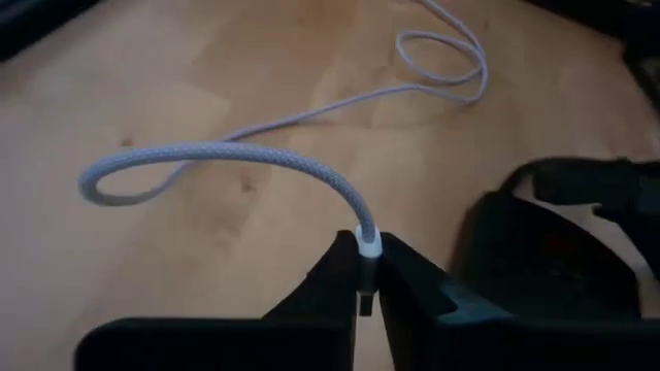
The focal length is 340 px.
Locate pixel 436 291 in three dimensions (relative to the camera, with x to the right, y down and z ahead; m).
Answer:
(0.021, 0.020, 0.066)

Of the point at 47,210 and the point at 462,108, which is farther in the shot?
the point at 462,108

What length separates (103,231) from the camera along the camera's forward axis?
16.1 centimetres

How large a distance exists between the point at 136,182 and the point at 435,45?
0.284m

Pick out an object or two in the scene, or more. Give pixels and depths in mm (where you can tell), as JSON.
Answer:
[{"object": "USB", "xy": [248, 153]}, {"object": "table", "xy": [155, 269], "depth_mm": 157}]

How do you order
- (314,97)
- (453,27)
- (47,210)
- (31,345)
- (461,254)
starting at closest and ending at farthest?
1. (31,345)
2. (47,210)
3. (461,254)
4. (314,97)
5. (453,27)

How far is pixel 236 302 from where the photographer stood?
0.156 metres

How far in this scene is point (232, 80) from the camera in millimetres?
238

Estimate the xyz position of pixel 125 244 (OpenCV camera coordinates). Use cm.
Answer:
(-10.0, 2.7, 16.0)

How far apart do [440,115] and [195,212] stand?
195mm

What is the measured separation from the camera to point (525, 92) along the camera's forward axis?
0.309m

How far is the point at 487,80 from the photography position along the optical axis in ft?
1.002

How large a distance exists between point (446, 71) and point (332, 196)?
0.592ft

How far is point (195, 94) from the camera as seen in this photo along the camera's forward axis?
0.223 metres

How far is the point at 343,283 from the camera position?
0.069m

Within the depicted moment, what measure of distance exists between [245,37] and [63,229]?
0.620 ft

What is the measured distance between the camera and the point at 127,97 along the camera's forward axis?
21.0 centimetres

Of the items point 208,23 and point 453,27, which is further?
point 453,27
